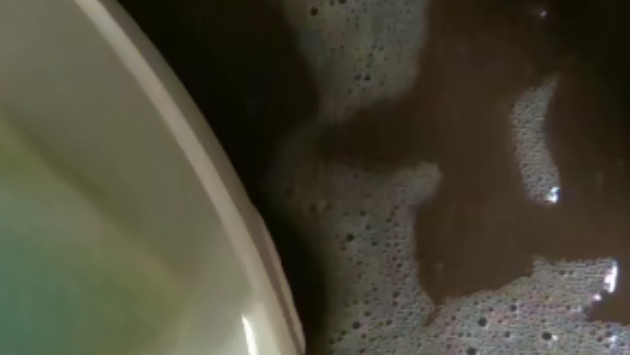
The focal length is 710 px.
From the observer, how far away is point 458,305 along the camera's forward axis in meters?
0.092

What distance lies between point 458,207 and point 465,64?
1.8 cm

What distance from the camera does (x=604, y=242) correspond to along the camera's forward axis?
0.279 ft

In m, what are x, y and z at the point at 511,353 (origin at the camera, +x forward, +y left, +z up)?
(0.093, -0.026, -0.023)

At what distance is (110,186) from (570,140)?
0.196 ft

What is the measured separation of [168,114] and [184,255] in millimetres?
20

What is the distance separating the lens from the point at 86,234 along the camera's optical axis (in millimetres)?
101

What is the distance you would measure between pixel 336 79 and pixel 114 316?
49mm

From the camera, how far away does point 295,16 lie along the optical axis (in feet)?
0.281

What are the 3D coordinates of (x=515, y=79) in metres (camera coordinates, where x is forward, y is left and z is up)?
(0.082, -0.023, 0.011)

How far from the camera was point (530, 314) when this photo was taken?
0.090 m

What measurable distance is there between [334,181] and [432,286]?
0.062ft

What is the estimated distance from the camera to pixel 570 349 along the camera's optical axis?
9.0cm

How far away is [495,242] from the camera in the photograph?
8.8cm

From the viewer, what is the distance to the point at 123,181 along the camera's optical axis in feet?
0.316

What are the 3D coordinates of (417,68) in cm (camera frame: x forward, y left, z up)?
(8.4, -1.2, 1.3)

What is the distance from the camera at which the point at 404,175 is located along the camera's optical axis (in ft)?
0.290

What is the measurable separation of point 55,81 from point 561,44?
0.210ft
